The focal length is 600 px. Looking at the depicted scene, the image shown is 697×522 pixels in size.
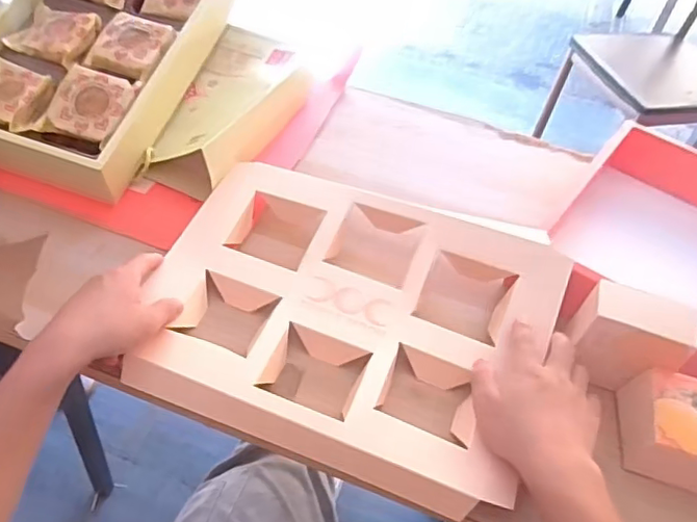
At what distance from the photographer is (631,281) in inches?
37.98

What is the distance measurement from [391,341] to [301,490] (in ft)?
0.962

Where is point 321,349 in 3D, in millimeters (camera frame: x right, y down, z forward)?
(-28, 89, 589)

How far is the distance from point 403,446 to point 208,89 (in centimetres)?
53.1

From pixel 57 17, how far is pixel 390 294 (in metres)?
0.537

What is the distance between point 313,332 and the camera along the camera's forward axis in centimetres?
59.2

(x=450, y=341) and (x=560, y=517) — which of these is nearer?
(x=560, y=517)

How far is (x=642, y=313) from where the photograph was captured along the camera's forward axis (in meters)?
0.629

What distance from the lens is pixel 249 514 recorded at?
2.228 ft

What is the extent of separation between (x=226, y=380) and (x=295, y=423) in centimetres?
7.6

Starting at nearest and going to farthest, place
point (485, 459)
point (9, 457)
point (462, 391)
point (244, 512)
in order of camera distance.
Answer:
point (9, 457), point (485, 459), point (462, 391), point (244, 512)

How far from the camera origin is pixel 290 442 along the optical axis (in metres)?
0.518

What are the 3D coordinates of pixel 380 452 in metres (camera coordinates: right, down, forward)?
(0.026, 0.166, 0.511)

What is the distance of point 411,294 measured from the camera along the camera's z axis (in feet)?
2.059

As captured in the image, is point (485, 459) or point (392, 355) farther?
point (392, 355)

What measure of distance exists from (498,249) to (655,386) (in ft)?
0.685

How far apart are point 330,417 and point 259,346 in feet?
0.319

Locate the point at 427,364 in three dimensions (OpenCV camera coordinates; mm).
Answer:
(73, 103, 595)

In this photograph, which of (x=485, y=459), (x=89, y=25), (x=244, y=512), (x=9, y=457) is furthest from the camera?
(x=89, y=25)

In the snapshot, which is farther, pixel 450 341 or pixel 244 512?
pixel 244 512

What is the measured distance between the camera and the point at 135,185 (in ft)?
2.306

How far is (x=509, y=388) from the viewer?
0.531 meters

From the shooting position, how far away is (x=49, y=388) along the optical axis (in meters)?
0.453
